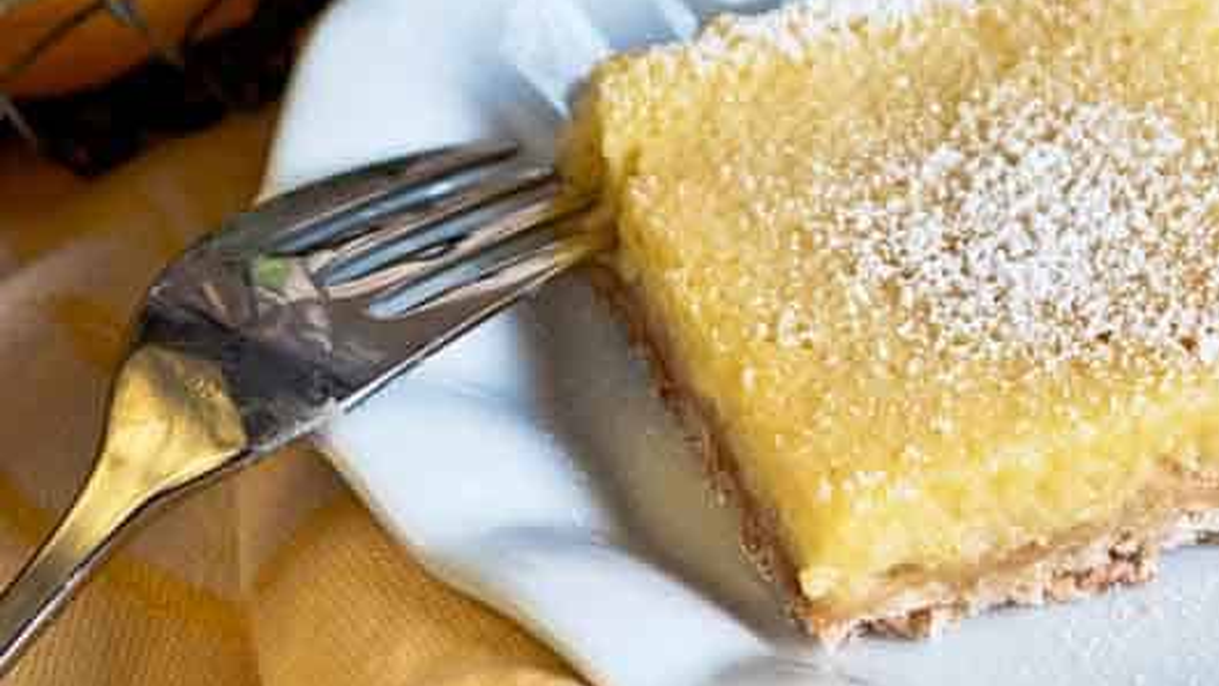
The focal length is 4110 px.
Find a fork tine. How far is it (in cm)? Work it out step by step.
Position in the image: (389, 195)
Edges: (268, 232), (546, 165)
Size in pixels = √((546 - 268)² + (232 - 165)²) = 286 px
Actual size ≈ 2.3 cm
Depth = focal length · actual size / size in pixels = 4110 · 2.3 / 286 = 33.1 cm
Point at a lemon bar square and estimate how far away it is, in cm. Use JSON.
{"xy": [1012, 280], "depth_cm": 32.2}
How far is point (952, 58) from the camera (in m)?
0.346
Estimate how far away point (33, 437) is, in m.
0.340
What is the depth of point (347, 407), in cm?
31.4
